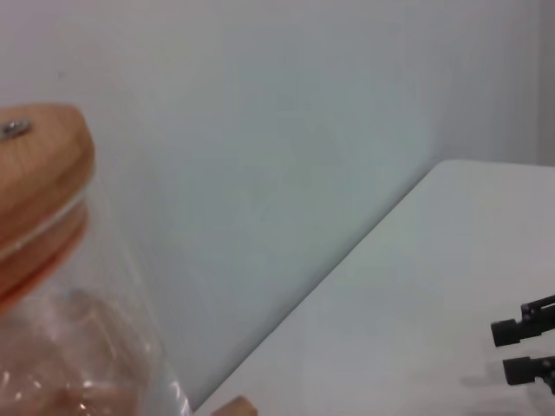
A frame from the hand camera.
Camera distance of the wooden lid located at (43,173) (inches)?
5.8in.
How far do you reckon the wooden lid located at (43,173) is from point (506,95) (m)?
0.961m.
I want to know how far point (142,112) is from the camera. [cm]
39.1cm.
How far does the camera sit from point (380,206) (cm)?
68.4cm.
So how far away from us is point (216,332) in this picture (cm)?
48.8cm.
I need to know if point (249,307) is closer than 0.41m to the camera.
No.
